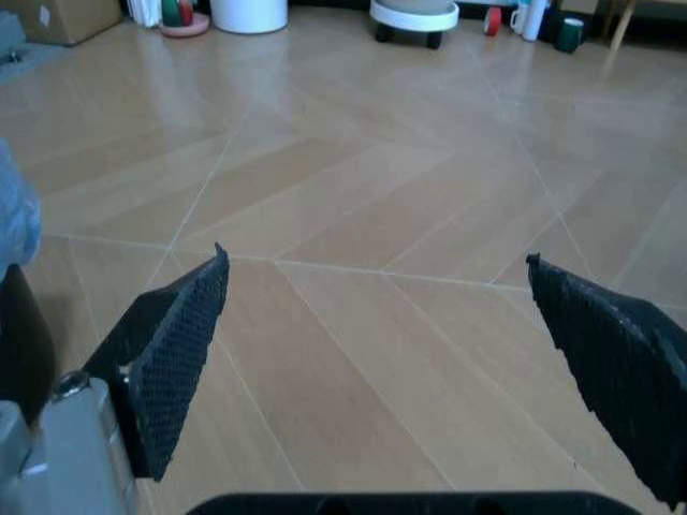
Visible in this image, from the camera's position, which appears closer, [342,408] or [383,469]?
[383,469]

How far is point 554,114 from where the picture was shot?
3.731ft

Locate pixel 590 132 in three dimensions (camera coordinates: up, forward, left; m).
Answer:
(0.296, 1.065, -0.779)

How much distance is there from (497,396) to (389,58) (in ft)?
3.89

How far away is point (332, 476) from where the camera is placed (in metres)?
0.43

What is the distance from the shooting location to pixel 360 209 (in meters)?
0.77

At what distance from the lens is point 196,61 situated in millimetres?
1304

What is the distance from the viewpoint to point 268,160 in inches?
34.66

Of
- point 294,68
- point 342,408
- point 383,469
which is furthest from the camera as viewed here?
point 294,68

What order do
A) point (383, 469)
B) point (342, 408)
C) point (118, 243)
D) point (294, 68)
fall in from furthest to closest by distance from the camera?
1. point (294, 68)
2. point (118, 243)
3. point (342, 408)
4. point (383, 469)

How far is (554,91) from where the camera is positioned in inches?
49.79

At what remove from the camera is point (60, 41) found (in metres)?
1.34

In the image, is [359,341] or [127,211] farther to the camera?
[127,211]

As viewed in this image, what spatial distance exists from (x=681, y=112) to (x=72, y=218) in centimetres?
182.9

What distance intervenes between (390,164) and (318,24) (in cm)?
108.1

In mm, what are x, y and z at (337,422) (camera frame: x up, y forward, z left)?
(-167, 477, 3)

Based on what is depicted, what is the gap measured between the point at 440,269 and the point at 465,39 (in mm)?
1316

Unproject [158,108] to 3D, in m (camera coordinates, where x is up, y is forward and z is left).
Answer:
(0.343, 1.046, 0.550)

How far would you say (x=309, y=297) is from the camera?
60.9cm

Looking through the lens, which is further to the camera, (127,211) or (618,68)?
(618,68)

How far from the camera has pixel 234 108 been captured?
3.500 feet

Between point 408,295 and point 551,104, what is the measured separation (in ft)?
3.10

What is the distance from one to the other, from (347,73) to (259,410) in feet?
3.49
